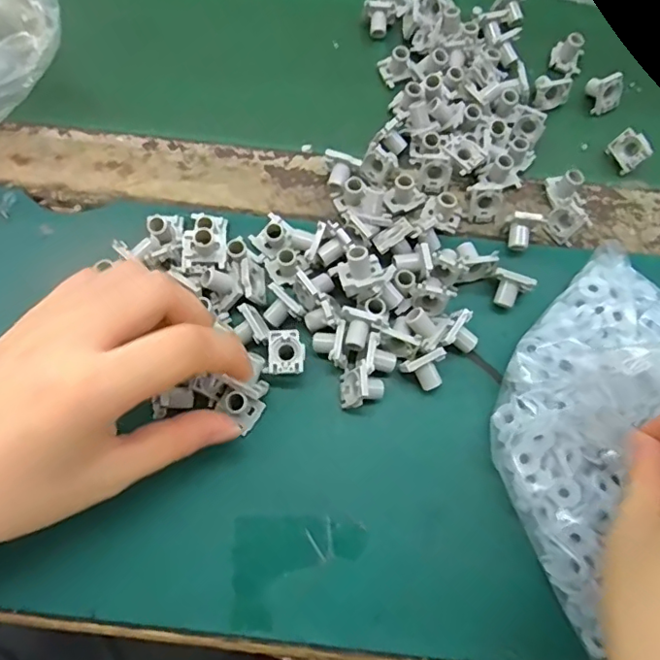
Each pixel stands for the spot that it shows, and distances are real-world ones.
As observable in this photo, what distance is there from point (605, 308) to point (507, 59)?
0.588ft

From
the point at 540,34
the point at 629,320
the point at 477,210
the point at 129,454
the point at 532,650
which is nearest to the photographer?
the point at 129,454

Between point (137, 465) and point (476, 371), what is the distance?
162 millimetres

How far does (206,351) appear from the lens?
200 millimetres

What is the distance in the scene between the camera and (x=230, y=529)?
9.68 inches

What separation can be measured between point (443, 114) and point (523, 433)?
185 mm

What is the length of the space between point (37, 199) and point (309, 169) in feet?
0.487

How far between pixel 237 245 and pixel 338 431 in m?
0.105

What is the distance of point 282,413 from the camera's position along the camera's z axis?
0.263m

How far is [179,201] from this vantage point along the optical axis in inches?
11.62

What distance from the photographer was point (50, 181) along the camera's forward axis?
0.298 m

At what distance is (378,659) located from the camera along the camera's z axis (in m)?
0.226

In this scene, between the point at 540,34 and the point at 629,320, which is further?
the point at 540,34

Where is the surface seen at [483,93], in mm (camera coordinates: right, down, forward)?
(91, -140, 320)

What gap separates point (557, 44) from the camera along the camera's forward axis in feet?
1.140

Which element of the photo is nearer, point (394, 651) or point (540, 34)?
point (394, 651)

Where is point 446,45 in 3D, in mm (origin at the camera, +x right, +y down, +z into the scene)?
(71, -174, 330)

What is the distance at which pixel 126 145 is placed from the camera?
0.307m

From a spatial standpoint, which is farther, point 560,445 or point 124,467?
point 560,445

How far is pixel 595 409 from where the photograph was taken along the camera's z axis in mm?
250

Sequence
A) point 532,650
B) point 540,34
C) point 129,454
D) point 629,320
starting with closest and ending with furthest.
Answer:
point 129,454 < point 532,650 < point 629,320 < point 540,34

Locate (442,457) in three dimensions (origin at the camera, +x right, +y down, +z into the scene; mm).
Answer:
(54, 61, 259)

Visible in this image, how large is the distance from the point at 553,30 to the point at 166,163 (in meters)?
0.260
